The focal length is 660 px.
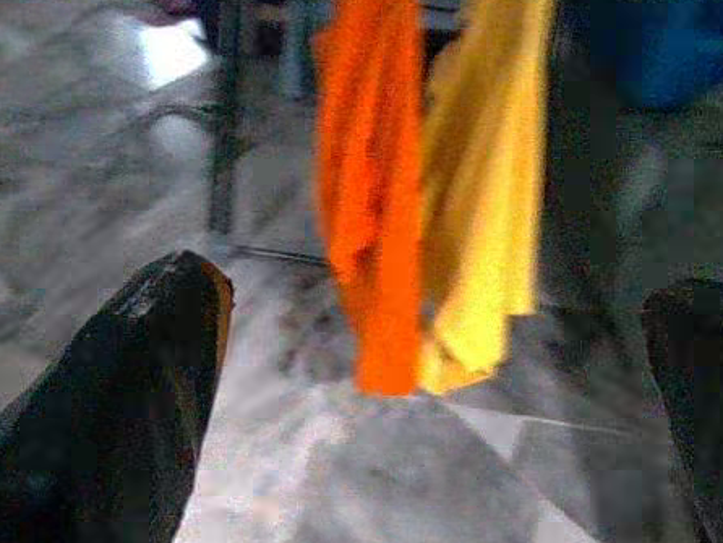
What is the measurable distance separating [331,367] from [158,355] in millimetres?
961

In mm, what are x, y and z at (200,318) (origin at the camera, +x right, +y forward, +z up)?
(-22, 89, -6)

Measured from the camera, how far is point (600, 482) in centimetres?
90.0

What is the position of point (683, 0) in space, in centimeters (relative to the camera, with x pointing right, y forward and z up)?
(41.3, 82.7, 34.7)

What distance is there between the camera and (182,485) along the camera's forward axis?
83mm

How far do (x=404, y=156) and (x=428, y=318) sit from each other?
0.634ft

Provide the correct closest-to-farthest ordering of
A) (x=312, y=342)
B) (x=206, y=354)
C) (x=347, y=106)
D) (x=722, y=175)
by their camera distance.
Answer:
(x=206, y=354)
(x=347, y=106)
(x=722, y=175)
(x=312, y=342)

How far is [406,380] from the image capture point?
2.149 ft

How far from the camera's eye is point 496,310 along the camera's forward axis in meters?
0.65

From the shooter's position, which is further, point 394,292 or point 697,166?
point 697,166

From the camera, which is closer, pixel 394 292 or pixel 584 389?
pixel 394 292

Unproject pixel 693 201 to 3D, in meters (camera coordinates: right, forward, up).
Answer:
(0.449, 0.870, 0.094)

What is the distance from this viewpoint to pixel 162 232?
1232 mm

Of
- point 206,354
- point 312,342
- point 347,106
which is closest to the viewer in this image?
point 206,354

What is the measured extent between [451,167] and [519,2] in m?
0.16

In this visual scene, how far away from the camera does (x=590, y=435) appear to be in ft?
3.14

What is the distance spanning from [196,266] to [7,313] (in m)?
1.10

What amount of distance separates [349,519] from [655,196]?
616mm

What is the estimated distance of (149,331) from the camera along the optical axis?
74mm

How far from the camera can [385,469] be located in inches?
35.23

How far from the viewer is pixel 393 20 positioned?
538 mm

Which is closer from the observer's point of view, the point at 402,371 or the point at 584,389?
the point at 402,371

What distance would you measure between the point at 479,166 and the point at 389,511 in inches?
19.54
